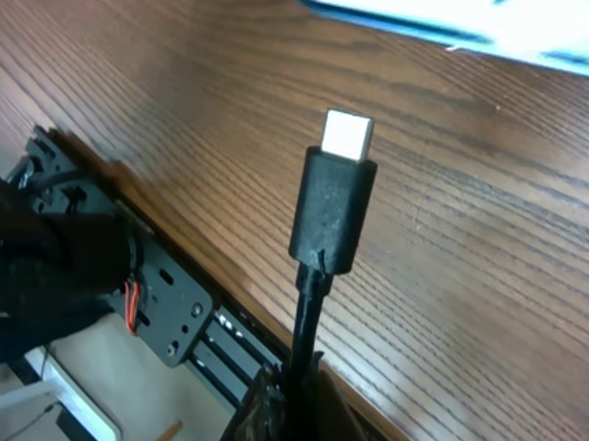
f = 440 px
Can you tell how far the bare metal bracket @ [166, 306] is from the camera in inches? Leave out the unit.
13.1

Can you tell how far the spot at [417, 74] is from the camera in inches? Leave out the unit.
10.8

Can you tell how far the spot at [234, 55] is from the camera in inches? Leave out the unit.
13.1

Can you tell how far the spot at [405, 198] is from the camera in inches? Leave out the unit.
10.9

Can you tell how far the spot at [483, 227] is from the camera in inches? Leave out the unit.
10.1

